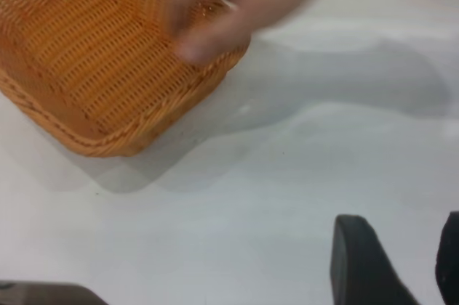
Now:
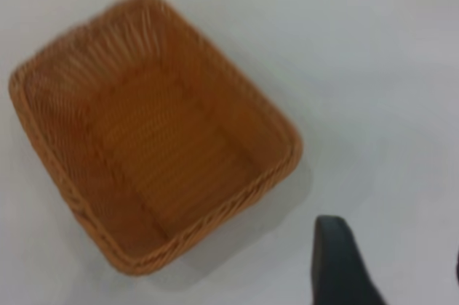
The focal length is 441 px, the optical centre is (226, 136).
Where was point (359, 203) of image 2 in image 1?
[273, 116]
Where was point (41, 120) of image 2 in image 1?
out of view
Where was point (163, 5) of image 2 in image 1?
out of view
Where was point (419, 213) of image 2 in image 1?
[323, 126]
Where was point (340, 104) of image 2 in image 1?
[264, 31]
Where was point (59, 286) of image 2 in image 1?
out of view
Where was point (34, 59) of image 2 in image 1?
out of view
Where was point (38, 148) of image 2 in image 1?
out of view
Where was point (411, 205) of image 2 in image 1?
[317, 119]
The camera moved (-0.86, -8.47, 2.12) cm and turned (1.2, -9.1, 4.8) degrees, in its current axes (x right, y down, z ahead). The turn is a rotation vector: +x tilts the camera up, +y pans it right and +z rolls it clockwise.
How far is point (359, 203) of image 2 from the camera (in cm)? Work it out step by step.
Same point in image 1: (273, 116)
Lens distortion: small
Corrected for the turn = (273, 116) rotated by (-1.2, 9.1, -4.8) degrees = (344, 118)
Parallax in y = 118 - 203 = -85 px
Pixels from centre = 118 - 136 = -18 px
Depth = (focal length * move down - pixels from centre * move ahead) / parallax = (441 * (-8.47) - (-18) * 2.12) / (-85) = (-3735.27 - (-38.16)) / (-85) = -3697.11 / (-85) = 43.5 cm
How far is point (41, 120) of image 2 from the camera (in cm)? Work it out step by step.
Same point in image 1: out of view, so can't triangulate
Depth by eye: about 45.0 cm
